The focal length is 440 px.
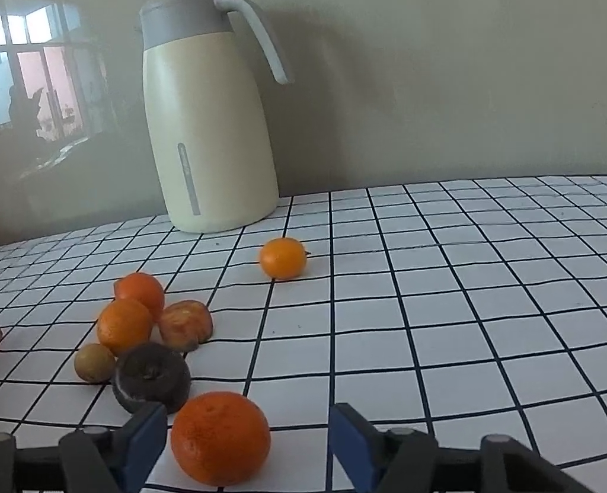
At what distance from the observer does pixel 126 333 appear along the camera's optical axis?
10.07 inches

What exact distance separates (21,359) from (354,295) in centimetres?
25.9

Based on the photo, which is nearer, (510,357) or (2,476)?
(2,476)

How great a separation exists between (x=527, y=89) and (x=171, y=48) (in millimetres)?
453

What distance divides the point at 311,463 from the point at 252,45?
1.593 feet

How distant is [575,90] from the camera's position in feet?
1.69

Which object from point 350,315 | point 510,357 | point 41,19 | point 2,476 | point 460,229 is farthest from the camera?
point 41,19

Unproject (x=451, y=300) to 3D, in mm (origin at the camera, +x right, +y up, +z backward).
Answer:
(101, -34, -288)

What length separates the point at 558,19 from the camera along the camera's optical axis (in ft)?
1.58

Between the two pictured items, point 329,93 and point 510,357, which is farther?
point 329,93

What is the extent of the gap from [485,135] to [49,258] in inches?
23.33

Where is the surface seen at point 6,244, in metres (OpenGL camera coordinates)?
(-0.516, 0.019, -0.650)

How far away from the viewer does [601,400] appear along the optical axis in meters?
0.18

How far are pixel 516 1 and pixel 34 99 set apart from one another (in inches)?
27.67

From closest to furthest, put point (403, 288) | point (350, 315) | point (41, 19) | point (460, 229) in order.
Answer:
point (350, 315)
point (403, 288)
point (460, 229)
point (41, 19)

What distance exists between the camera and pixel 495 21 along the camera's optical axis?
19.50 inches

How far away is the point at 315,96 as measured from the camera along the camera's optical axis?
1.807 feet

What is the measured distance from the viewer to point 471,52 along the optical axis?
1.688 ft

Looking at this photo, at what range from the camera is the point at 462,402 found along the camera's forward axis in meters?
0.20

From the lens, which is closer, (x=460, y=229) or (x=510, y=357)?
(x=510, y=357)

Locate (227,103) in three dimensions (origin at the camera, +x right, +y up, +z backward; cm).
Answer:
(-7.4, 14.9, -43.7)

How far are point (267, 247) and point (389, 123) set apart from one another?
0.30 metres

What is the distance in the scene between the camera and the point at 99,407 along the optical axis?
0.738 feet
